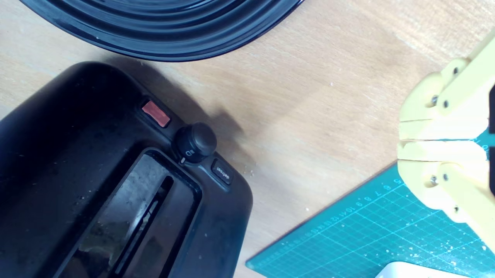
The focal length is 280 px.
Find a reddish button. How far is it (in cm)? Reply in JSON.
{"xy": [150, 108], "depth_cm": 27.0}
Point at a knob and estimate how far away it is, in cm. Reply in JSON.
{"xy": [195, 137], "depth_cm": 27.3}
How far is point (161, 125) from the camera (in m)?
0.273
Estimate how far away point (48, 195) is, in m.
0.187
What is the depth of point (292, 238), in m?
0.452
